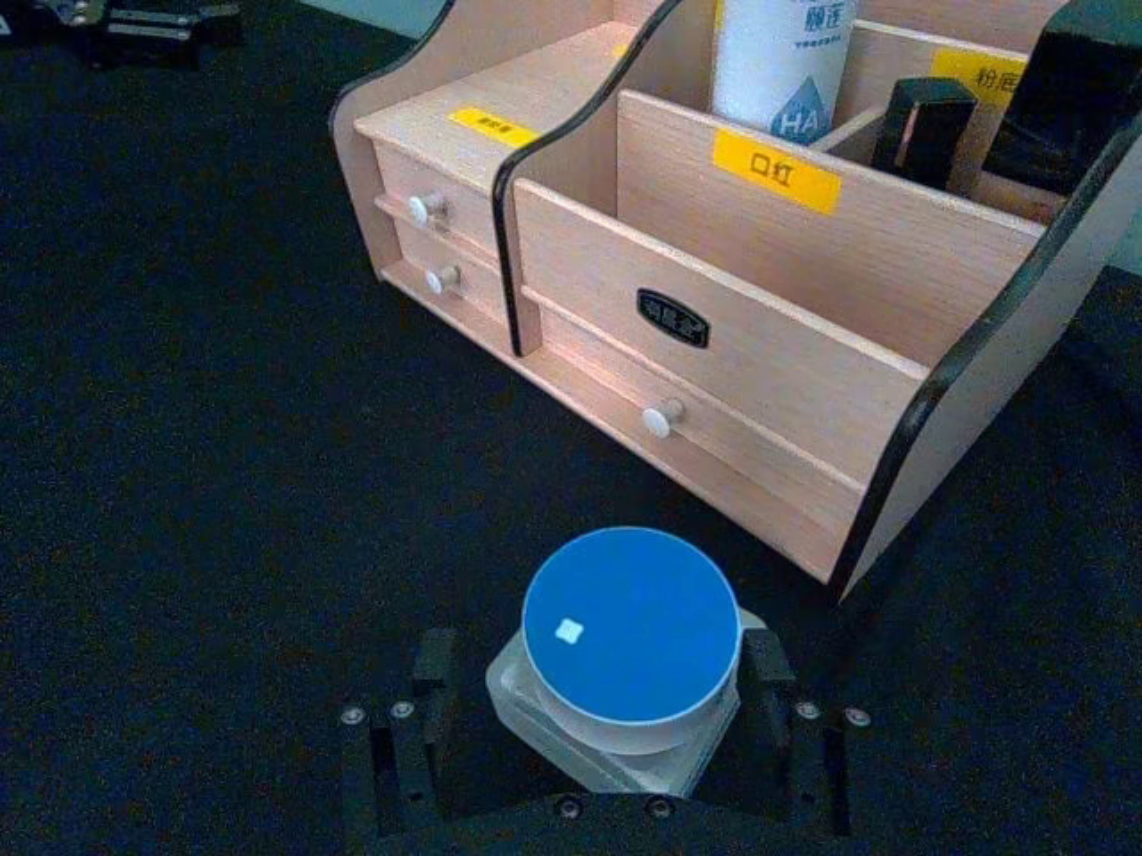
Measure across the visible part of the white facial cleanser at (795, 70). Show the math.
Real span: about 4.4 cm
Endpoints: (715, 66), (843, 73)
Apparent span = sqrt((843 - 715)^2 + (73 - 66)^2) = 128 px
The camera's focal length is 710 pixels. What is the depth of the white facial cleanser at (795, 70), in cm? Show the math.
Distance from the camera = focal length * real span / apparent span = 710 * 4.4 / 128 = 24.4 cm
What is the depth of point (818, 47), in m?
0.229
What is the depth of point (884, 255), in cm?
22.9
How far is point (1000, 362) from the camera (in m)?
0.211
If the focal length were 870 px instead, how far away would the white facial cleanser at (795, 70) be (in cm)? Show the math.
Distance from the camera = focal length * real span / apparent span = 870 * 4.4 / 128 = 29.9 cm
